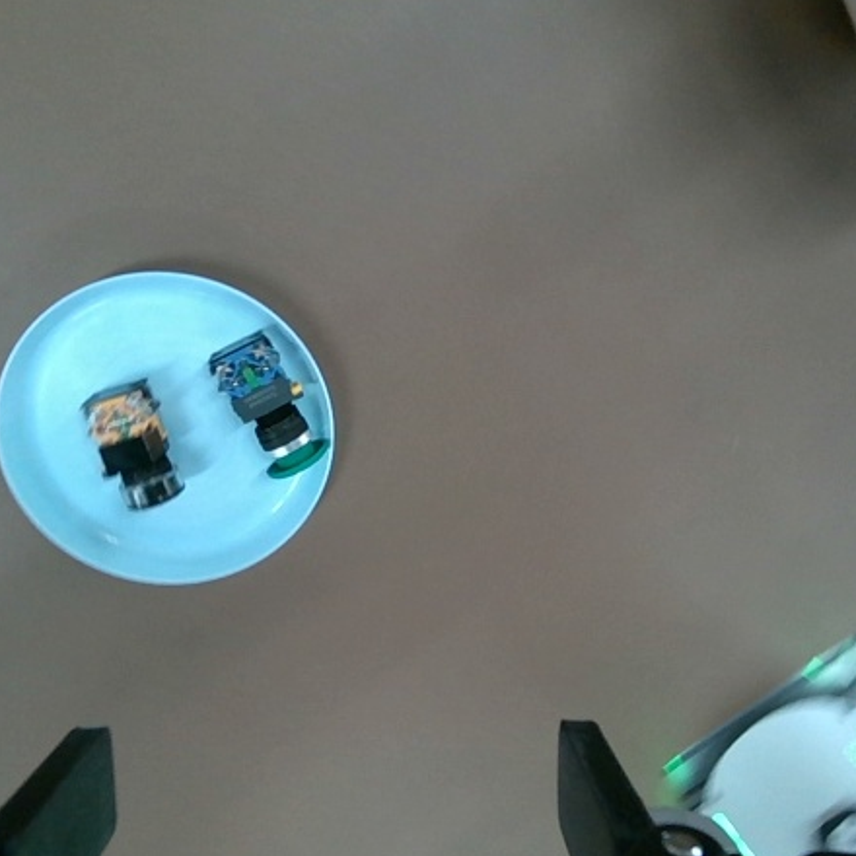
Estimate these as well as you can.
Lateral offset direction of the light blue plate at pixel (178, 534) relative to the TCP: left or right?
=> Left
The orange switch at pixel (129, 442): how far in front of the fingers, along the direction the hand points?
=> 24.8 cm
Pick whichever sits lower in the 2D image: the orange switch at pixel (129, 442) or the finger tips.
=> The finger tips
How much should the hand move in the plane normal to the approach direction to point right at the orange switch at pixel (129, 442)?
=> 13.0 cm to the left, 4.7 cm up
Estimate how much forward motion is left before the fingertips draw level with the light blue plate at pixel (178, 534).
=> 29.6 cm
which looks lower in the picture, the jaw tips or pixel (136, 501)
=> The jaw tips
